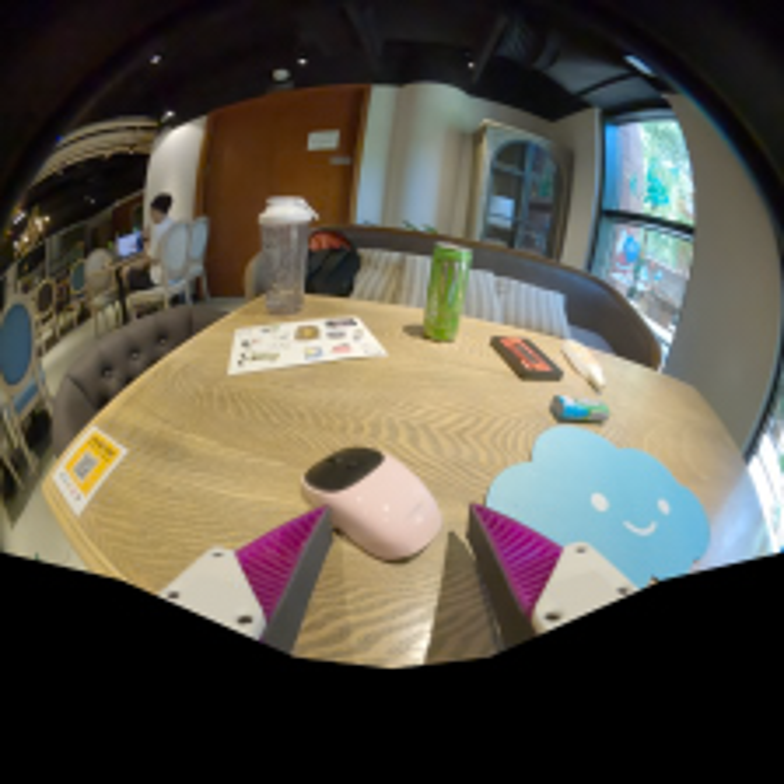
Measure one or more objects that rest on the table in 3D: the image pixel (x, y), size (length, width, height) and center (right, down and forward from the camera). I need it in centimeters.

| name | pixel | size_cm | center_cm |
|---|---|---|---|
| pink computer mouse | [376, 502] | [9.5, 5.6, 3.5] | [-1.4, 7.7, 20.0] |

